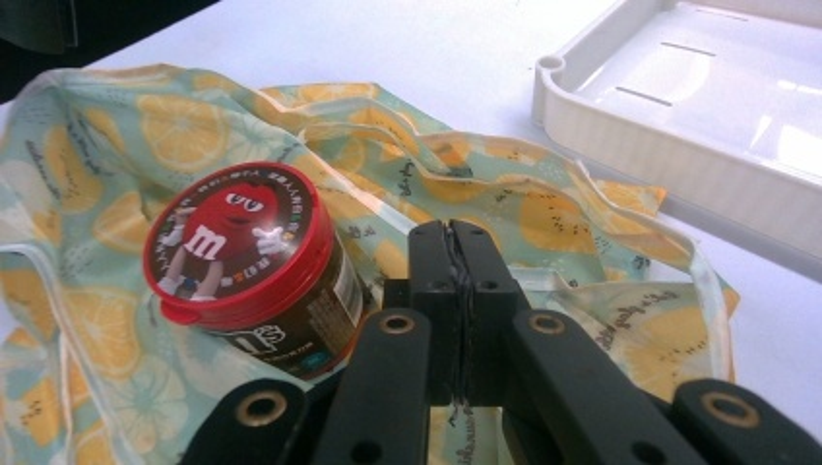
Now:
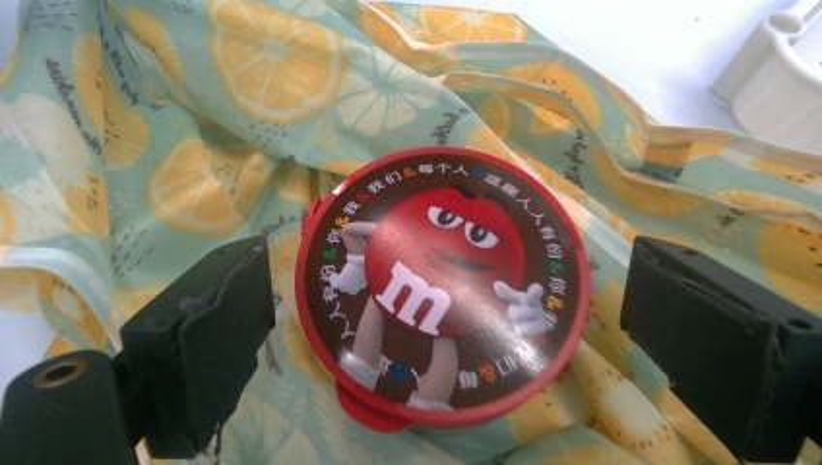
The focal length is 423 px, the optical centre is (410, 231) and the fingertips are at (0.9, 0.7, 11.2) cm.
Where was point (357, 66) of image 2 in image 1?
[234, 127]
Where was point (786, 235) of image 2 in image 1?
[536, 201]
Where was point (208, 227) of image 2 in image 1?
[133, 247]
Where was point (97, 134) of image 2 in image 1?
[59, 187]
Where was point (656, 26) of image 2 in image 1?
[497, 77]
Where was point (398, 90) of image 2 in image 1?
[262, 139]
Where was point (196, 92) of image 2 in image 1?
[133, 158]
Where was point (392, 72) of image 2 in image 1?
[255, 127]
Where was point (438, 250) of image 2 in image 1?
[226, 216]
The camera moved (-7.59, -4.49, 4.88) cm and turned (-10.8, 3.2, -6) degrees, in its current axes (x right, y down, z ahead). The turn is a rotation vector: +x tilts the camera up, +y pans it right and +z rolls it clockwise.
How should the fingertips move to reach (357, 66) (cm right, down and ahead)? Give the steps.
In image 1: (234, 127)
Lens distortion: small
Corrected for the turn = (234, 127) rotated by (10.8, -3.2, 6) degrees = (209, 12)
Shift in x = 209 - 357 = -148 px
Pixels from centre = 209 - 410 = -201 px
Depth = (focal length * move right - pixels from centre * move ahead) / shift = (423 * (-7.59) - (-201) * 4.88) / (-148) = (-3210.57 - (-980.88)) / (-148) = -2229.69 / (-148) = 15.1 cm
Right of the camera = (x - centre x) * depth / focal length = (357 - 410) * 15.1 / 423 = -1.9 cm
Down from the camera = (y - centre y) * depth / focal length = (66 - 231) * 15.1 / 423 = -5.9 cm
From the fingertips = (right, down, depth) - fingertips = (-1.9, -5.9, 15.1) - (0.9, 0.7, 11.2) = (-2.8, -6.6, 3.9) cm
Is that point where the fingertips would close? no
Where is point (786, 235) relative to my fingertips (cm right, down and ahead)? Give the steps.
In image 1: (536, 201)
Lens distortion: small
Corrected for the turn = (536, 201) rotated by (10.8, -3.2, 6) degrees = (521, 133)
Shift in x = 521 - 786 = -265 px
Pixels from centre = 521 - 410 = 111 px
Depth = (focal length * move right - pixels from centre * move ahead) / shift = (423 * (-7.59) - 111 * 4.88) / (-265) = (-3210.57 - 541.68) / (-265) = -3752.25 / (-265) = 14.2 cm
Right of the camera: about 12.8 cm
Down from the camera: about 0.1 cm
From the fingertips = (right, down, depth) - fingertips = (12.8, 0.1, 14.2) - (0.9, 0.7, 11.2) = (11.9, -0.6, 3.0) cm
Is that point where the fingertips would close? no
